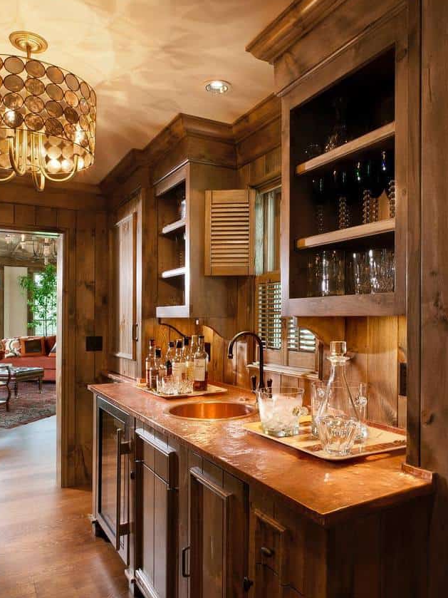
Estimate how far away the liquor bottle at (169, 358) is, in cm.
270.9
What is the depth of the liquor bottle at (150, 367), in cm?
275.8
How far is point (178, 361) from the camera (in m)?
2.541
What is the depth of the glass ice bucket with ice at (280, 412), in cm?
164.8
